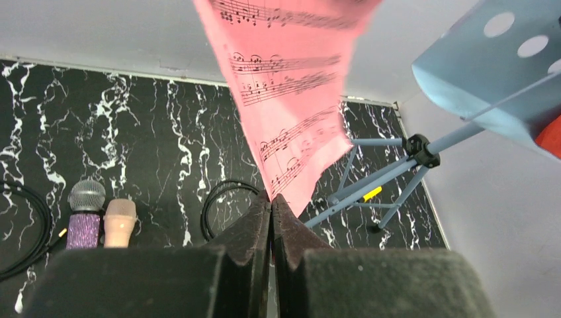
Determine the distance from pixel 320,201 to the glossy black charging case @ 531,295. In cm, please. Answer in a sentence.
This image doesn't seem to have a glossy black charging case in it.
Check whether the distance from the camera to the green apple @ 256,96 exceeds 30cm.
I don't see the green apple anywhere in the frame.
